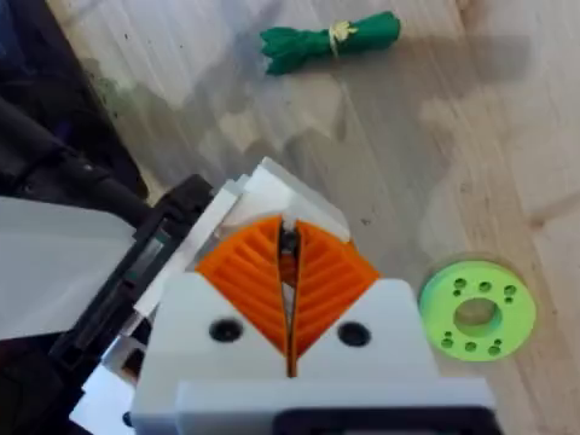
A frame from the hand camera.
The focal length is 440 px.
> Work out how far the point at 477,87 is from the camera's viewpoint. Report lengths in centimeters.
34.1 cm
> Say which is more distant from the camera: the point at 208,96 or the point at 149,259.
The point at 208,96
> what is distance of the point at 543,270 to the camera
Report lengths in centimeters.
37.6 cm
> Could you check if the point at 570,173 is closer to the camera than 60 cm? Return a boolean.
True
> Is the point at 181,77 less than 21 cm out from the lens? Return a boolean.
False
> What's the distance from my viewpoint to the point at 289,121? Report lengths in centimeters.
36.9 cm
